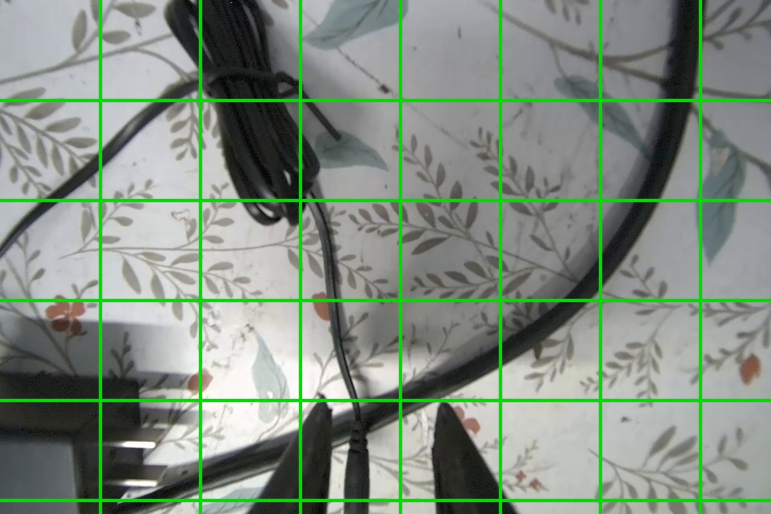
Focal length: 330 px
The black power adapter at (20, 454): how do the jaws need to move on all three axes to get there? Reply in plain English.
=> My fingers reach the black power adapter at (20, 454) once I move 0.096 metres left, 0.002 metres down and 0.007 metres back.
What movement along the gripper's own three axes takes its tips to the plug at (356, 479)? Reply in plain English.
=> Getting the fingertips onto the plug at (356, 479) requires moving 0.007 metres left, 0.022 metres down and 0.003 metres back.
